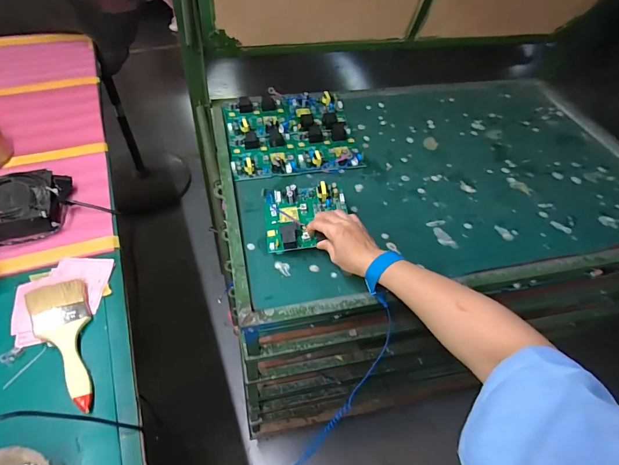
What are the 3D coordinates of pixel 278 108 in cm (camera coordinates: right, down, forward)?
(-6.9, -27.0, 78.4)

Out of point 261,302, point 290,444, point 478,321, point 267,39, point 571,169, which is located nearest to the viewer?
point 478,321

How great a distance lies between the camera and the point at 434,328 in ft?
1.282

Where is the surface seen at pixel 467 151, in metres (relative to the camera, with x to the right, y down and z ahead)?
(0.322, -0.164, 0.751)

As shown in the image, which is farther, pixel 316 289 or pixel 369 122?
pixel 369 122

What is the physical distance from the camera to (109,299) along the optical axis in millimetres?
540

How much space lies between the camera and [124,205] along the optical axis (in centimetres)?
156.0

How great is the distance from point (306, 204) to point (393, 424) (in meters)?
0.818

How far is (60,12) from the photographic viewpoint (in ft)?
3.375

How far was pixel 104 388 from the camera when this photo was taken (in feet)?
1.509

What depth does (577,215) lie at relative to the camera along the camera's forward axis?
2.147 feet

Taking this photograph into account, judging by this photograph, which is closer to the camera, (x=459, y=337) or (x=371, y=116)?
(x=459, y=337)

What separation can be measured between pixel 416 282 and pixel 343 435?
87.5cm

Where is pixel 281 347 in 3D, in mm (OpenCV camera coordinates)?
(-46, 186, 573)

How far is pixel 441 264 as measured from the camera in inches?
22.93

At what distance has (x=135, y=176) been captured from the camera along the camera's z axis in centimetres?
157.7

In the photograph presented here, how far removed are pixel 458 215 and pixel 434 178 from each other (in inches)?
3.98

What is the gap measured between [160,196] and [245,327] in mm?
1354

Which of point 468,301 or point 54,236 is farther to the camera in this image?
point 54,236

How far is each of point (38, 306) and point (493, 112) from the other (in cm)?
96.2

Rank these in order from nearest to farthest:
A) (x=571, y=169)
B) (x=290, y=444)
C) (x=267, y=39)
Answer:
(x=571, y=169)
(x=267, y=39)
(x=290, y=444)

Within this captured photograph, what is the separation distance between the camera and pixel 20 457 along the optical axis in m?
0.364

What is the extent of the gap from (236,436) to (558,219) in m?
1.050
